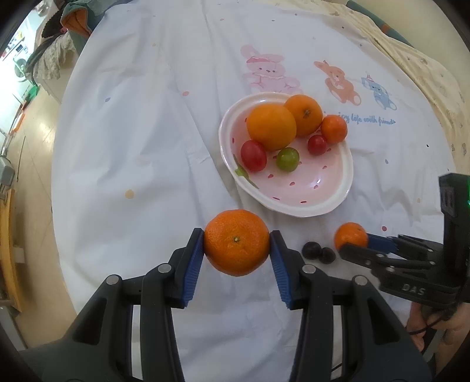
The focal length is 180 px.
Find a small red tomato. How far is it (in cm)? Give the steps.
Pixel: (252, 153)
Endpoints: (246, 141), (260, 170)
Size in pixels = sqrt((260 - 246)**2 + (170 - 141)**2) = 32 px
True size ~ 3.9 cm
Distance from the camera = focal length * true size / size in pixels = 180 * 3.9 / 32 = 21.9 cm
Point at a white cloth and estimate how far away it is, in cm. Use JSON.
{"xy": [132, 129], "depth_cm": 19.9}
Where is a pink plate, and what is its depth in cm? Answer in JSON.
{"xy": [319, 184], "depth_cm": 23.4}
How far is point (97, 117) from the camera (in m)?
0.19
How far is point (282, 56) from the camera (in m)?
0.31
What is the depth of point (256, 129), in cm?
20.5
